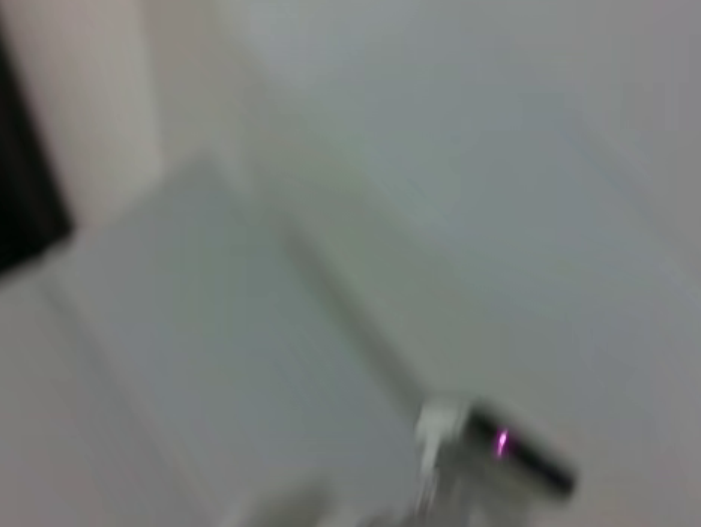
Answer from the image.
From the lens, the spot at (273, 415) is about 85.6 cm away.
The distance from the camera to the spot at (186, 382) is 86.9 cm.
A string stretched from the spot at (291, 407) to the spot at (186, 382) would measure 10.4 cm.
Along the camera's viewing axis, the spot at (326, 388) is 86.9 cm out.
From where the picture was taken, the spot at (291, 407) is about 86.0 cm away.
